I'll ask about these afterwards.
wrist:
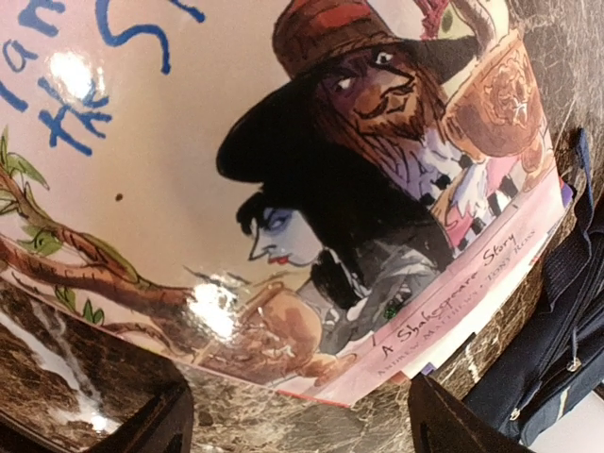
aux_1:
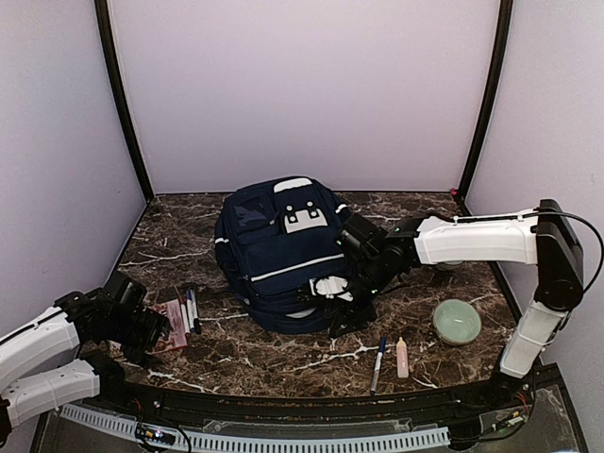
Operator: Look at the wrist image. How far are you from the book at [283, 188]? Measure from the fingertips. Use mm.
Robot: ~67 millimetres.
